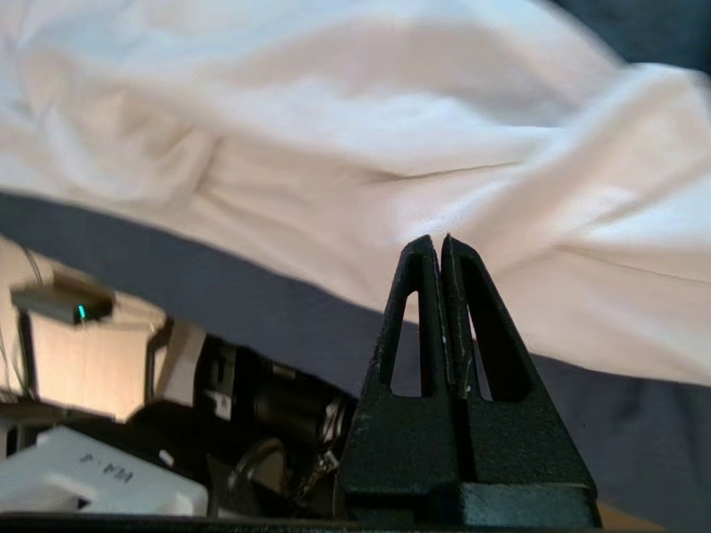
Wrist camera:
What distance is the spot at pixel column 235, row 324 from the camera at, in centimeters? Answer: 35.2 centimeters
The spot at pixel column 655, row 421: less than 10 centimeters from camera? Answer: No
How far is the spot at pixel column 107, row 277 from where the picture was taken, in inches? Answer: 15.3 inches
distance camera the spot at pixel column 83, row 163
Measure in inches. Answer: 13.0 inches
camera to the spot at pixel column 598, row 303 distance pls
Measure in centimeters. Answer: 22.9 centimeters
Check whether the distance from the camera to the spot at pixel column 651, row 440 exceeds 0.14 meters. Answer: Yes
